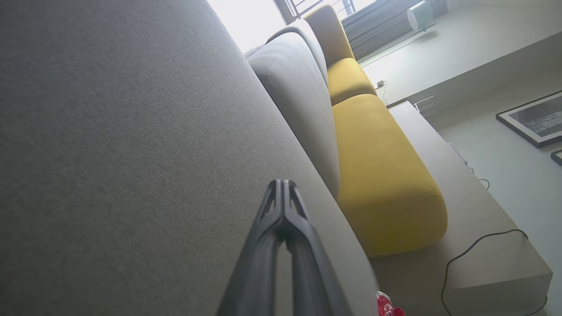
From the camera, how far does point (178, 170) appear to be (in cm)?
18.1

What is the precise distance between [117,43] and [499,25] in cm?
295.3

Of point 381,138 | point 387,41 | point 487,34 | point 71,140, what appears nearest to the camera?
point 71,140

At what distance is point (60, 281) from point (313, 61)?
139.7 cm

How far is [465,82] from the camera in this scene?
162.4cm

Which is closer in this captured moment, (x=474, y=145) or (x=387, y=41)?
(x=474, y=145)

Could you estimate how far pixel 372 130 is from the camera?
1.111 m

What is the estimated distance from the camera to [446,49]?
2000 millimetres

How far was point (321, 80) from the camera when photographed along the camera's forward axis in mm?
1284

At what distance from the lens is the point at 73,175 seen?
12.1 centimetres

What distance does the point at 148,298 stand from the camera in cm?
13.4

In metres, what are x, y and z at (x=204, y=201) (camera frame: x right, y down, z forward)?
(-0.067, 0.044, 0.191)

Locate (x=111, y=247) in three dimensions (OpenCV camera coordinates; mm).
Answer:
(-102, 58, 126)

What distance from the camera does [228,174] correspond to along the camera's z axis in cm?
22.8

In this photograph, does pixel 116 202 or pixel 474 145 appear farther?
pixel 474 145

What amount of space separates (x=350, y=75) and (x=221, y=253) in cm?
190.8

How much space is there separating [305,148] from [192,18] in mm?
477

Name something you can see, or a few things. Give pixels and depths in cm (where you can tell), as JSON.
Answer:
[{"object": "garment", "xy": [389, 306]}, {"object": "yellow cushion", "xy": [377, 166], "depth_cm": 89.0}]
